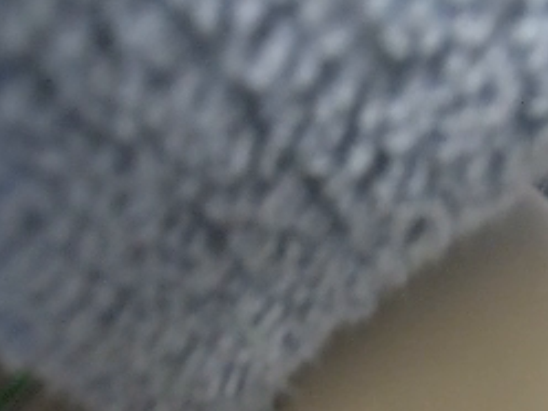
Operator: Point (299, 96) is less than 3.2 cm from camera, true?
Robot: no
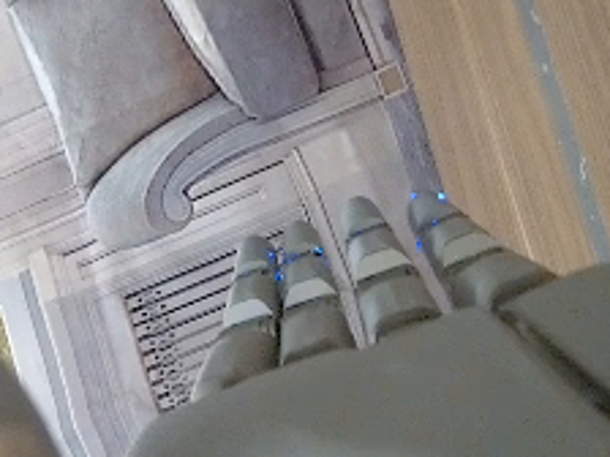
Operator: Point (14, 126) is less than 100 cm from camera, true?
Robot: yes
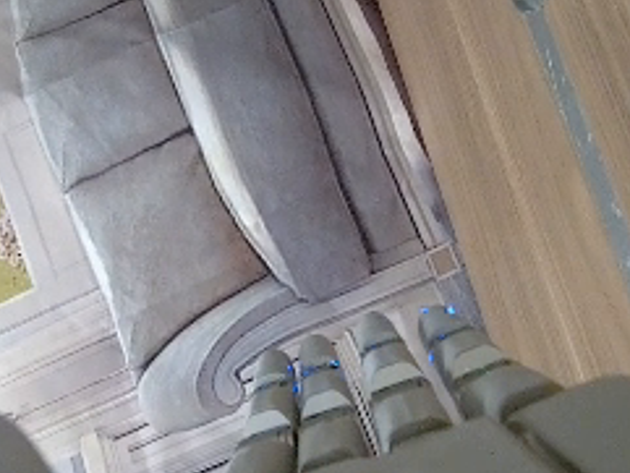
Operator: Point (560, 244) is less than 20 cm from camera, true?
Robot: no
